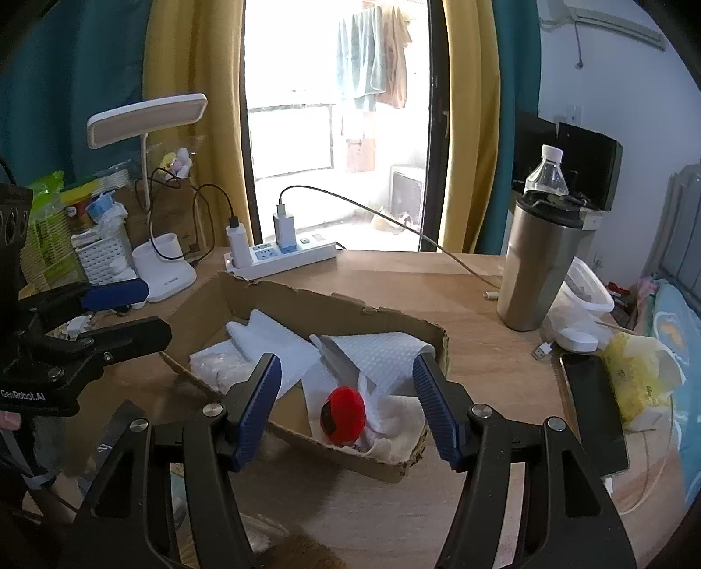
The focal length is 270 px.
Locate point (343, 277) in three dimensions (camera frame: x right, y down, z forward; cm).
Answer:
(-0.5, -1.4, 41.6)

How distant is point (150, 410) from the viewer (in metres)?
0.210

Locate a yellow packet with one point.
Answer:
[635, 381]

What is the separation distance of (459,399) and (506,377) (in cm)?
21.4

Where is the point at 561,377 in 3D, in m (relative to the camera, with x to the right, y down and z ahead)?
(0.246, 0.104, 0.224)

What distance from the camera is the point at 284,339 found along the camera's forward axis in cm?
27.0

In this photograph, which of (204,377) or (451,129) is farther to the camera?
(451,129)

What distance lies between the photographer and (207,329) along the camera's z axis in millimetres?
292

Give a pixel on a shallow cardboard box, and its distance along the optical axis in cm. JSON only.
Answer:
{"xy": [345, 301], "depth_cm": 24.8}

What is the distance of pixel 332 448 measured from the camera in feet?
0.447

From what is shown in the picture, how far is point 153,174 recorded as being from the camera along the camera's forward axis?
334 millimetres

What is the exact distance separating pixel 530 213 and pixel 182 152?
1.872ft

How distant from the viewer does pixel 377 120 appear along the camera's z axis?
1422mm

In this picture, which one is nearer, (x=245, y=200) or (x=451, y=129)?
(x=245, y=200)

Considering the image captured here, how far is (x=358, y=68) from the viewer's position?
1221 mm

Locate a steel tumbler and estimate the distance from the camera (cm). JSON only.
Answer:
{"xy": [539, 272], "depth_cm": 24.4}

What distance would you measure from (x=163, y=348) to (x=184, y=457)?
3.38 inches

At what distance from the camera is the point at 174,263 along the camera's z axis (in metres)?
0.408

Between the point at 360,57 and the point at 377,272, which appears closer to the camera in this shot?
the point at 377,272

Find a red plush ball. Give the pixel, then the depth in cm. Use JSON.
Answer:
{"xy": [345, 414], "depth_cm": 17.6}

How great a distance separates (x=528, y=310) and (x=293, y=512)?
1.057 ft
